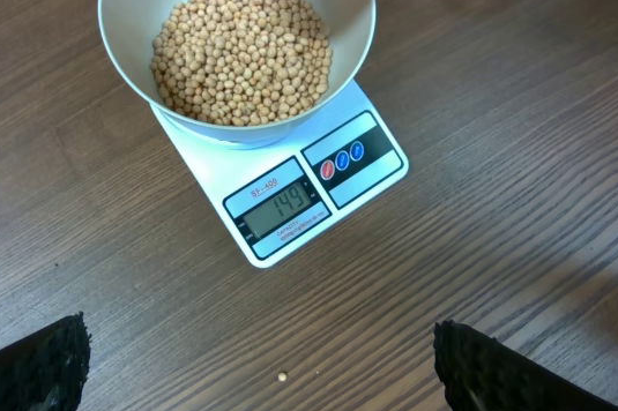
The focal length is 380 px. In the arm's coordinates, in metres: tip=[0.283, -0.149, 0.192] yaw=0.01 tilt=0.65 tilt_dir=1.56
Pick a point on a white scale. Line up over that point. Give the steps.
White scale: pixel (284, 187)
Spot straight below the gripper: (263, 298)
Gap right in the image ≈ 0.015 m
Gap up in the image ≈ 0.085 m
Image right, in the arm's axes = (cos(yaw), sin(yaw)) = (cos(0.01), sin(0.01)) = (1.000, 0.010)
Image up, in the arm's axes = (-sin(yaw), cos(yaw)) = (-0.010, 1.000)
Move = gap right × image right + gap up × image up = 0.015 × (1.000, 0.010) + 0.085 × (-0.010, 1.000) = (0.014, 0.085) m
Goal = tip + move = (0.283, -0.149) + (0.014, 0.085) = (0.297, -0.064) m
Length of the move = √(0.014² + 0.085²) = 0.086 m
Lined up before moving (within 0.02 m)? 0.086 ≥ 0.02, so no
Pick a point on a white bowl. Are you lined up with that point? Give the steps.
White bowl: pixel (133, 16)
Spot straight below the gripper: (263, 298)
Gap right in the image ≈ -0.091 m
Gap up in the image ≈ 0.187 m
Image right, in the arm's axes = (cos(yaw), sin(yaw)) = (cos(0.01), sin(0.01)) = (1.000, 0.010)
Image up, in the arm's axes = (-sin(yaw), cos(yaw)) = (-0.010, 1.000)
Move = gap right × image right + gap up × image up = -0.091 × (1.000, 0.010) + 0.187 × (-0.010, 1.000) = (-0.093, 0.186) m
Goal = tip + move = (0.283, -0.149) + (-0.093, 0.186) = (0.190, 0.037) m
Length of the move = √((-0.093)² + 0.186²) = 0.208 m
Lined up (within 0.02 m)? 0.208 ≥ 0.02, so no
